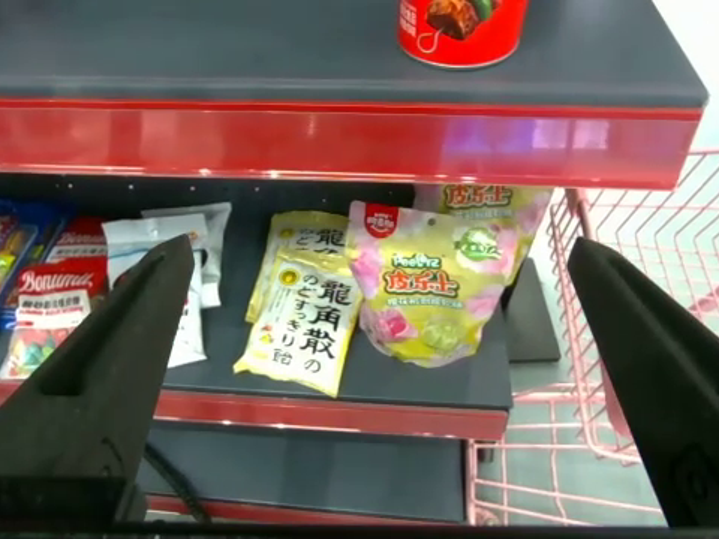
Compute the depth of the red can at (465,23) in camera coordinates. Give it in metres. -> 0.237 m.
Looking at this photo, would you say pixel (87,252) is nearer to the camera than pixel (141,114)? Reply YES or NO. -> NO.
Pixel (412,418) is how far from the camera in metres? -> 0.593 m.
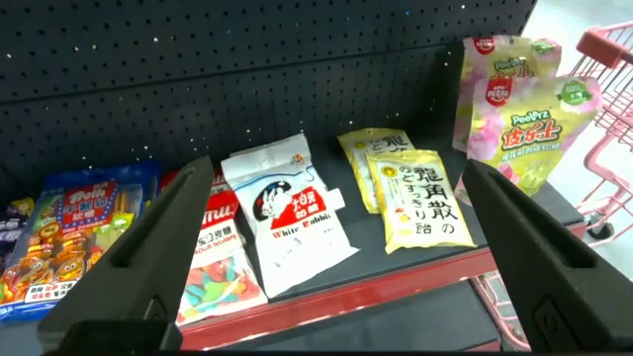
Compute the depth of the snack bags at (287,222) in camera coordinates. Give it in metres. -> 0.458 m.
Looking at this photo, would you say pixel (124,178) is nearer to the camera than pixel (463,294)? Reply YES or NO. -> YES.
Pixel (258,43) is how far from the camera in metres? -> 0.470 m.
